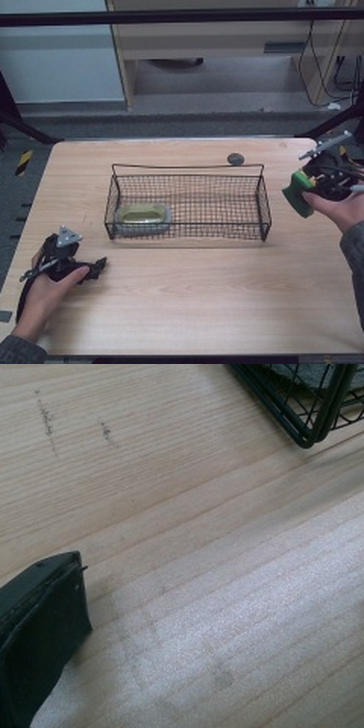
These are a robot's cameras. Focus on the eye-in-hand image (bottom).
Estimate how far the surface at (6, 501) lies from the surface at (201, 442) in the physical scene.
about 0.074 metres
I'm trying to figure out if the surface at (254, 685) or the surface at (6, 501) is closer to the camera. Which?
the surface at (254, 685)
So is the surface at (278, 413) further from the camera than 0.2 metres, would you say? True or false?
false
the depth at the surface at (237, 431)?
about 0.130 metres
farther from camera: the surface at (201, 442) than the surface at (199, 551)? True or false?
true
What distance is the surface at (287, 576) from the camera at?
about 0.101 metres
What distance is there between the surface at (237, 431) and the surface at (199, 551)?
about 0.055 metres
